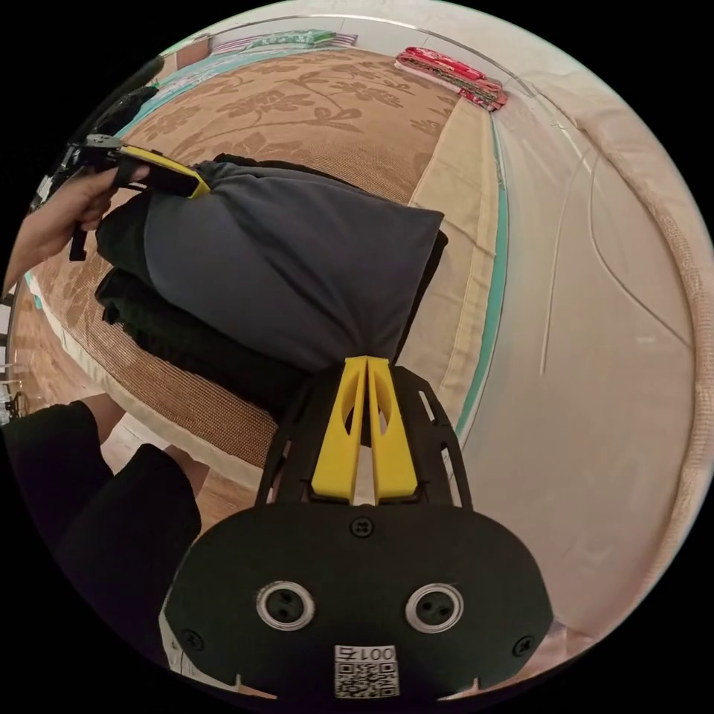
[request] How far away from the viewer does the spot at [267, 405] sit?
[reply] ~0.165 m
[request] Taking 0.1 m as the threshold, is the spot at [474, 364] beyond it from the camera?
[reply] yes
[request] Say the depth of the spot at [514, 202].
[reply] ~0.277 m
